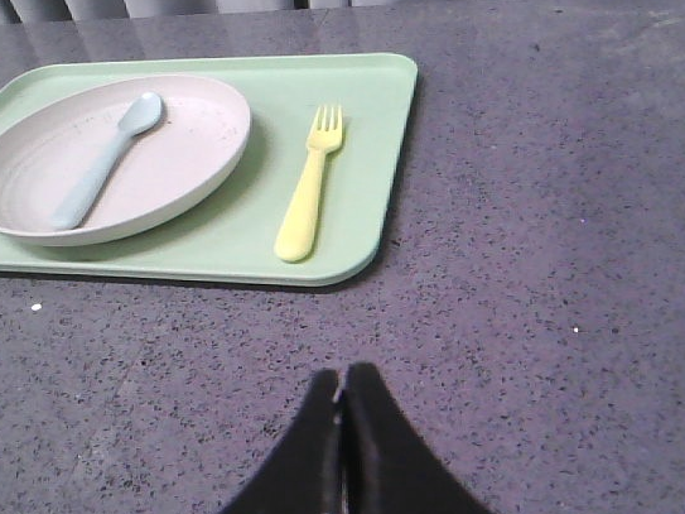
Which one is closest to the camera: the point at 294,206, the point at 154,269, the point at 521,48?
the point at 154,269

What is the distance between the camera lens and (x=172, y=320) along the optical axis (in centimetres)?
34.2

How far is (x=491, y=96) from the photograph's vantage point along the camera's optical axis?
47.1 centimetres

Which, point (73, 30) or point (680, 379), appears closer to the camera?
point (680, 379)

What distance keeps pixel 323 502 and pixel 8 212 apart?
41.0 centimetres

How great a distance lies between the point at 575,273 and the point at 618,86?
0.202m

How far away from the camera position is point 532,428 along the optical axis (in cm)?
26.7

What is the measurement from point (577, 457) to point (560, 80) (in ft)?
1.038

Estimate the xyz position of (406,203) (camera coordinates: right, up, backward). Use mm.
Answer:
(40, 33, -388)

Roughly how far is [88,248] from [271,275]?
0.441 feet

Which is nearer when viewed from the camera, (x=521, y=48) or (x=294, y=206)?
(x=294, y=206)

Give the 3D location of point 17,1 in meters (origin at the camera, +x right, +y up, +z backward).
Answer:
(-0.381, 0.298, -0.727)

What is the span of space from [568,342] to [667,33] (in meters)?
0.342

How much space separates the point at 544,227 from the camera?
35.6cm

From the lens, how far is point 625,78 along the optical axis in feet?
1.518

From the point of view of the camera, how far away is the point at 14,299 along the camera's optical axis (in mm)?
371

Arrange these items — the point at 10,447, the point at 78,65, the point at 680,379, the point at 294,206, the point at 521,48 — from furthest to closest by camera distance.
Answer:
the point at 78,65
the point at 521,48
the point at 294,206
the point at 10,447
the point at 680,379

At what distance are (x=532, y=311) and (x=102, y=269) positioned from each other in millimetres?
240

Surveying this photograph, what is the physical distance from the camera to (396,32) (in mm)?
578

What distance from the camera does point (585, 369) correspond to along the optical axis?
0.284 metres

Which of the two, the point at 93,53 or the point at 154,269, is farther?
the point at 93,53

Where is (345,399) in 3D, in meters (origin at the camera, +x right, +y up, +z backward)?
(0.000, -0.023, -0.099)

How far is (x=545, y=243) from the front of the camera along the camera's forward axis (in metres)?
0.347
